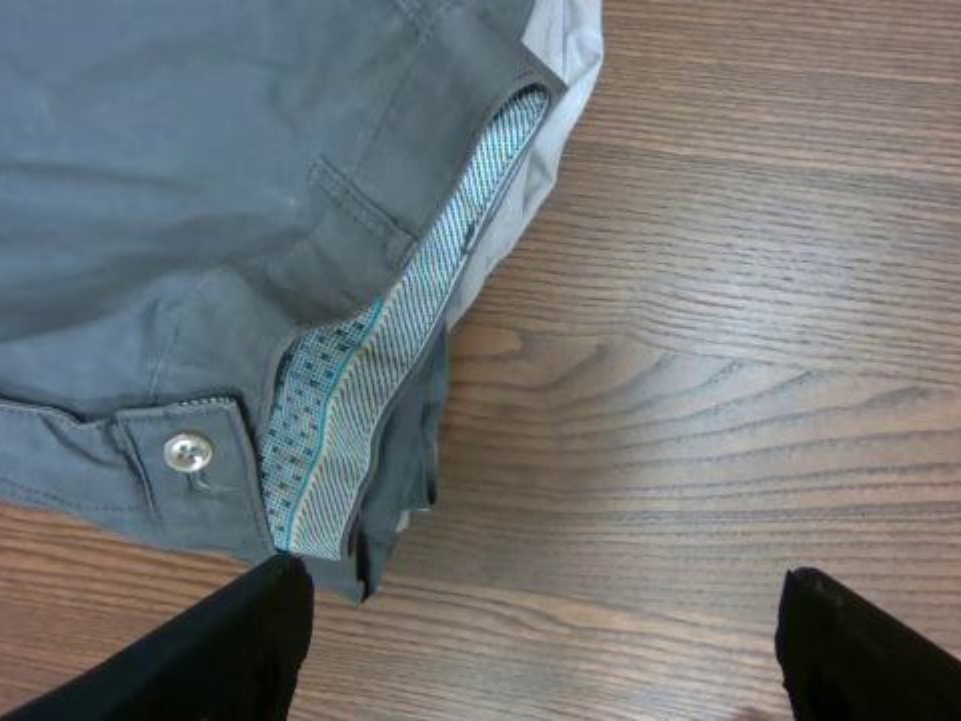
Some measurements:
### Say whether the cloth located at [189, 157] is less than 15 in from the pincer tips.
Yes

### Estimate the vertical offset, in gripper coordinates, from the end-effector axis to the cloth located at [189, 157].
1.5 in up

